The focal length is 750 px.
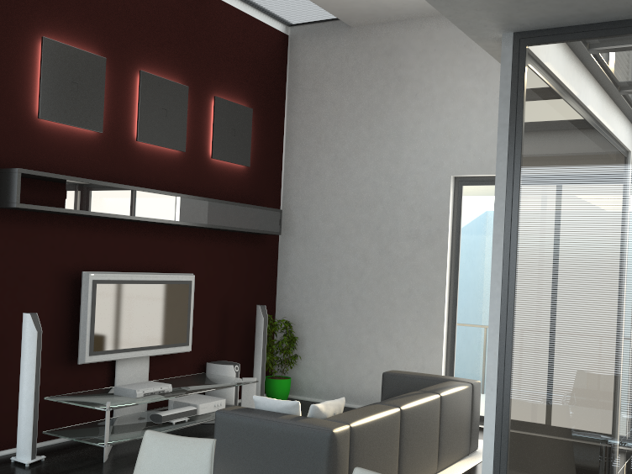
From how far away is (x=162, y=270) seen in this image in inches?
299

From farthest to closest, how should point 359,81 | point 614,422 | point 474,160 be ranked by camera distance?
point 359,81
point 474,160
point 614,422

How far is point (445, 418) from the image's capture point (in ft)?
19.7

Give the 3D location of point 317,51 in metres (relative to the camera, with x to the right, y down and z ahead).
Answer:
(0.02, -2.26, 9.20)

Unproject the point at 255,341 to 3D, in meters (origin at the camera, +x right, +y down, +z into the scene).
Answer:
(-0.67, 1.17, 8.34)

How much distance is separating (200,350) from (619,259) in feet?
19.1

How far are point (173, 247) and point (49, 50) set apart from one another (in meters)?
2.29

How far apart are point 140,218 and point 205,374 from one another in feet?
6.49

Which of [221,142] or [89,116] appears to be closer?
[89,116]

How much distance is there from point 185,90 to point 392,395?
372 cm

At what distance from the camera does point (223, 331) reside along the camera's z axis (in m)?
8.45

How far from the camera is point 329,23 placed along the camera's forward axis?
360 inches

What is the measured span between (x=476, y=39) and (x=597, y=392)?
163cm

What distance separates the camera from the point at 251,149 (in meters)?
8.83

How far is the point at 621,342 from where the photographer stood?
294 centimetres

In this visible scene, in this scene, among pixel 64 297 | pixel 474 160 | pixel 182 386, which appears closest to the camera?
pixel 64 297

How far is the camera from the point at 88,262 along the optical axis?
6780 mm

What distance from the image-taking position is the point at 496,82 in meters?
7.99

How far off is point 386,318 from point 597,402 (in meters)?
5.55

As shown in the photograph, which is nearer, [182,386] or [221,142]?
[182,386]

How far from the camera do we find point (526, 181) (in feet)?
10.4

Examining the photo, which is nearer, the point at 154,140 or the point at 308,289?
the point at 154,140

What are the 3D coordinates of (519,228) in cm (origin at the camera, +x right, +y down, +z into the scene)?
(88, -4, 319)
